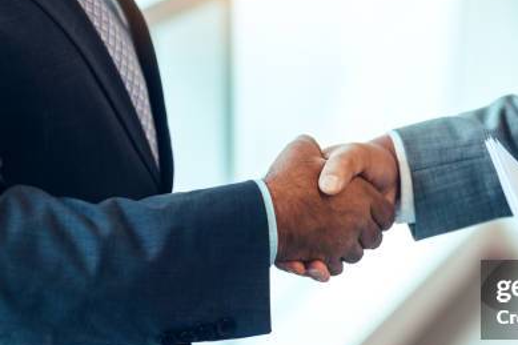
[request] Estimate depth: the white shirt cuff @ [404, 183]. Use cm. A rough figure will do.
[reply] Approximately 145 cm
